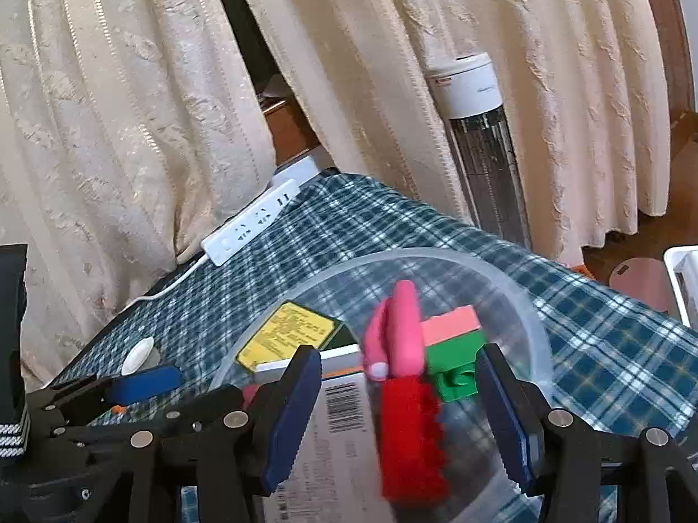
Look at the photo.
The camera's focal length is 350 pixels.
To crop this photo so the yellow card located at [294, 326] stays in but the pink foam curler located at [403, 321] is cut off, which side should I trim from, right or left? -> Right.
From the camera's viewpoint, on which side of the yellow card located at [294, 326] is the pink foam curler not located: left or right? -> Left.
